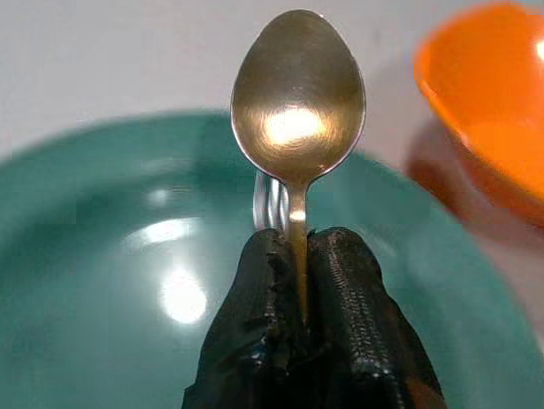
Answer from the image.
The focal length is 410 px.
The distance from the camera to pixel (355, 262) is 0.082 metres.
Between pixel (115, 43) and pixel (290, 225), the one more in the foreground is pixel (290, 225).
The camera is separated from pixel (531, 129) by 0.255 metres.
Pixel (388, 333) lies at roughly 0.064 metres from the camera.
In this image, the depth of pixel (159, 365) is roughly 0.137 metres.
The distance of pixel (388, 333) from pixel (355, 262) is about 0.019 metres.
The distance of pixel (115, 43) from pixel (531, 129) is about 0.272 metres.
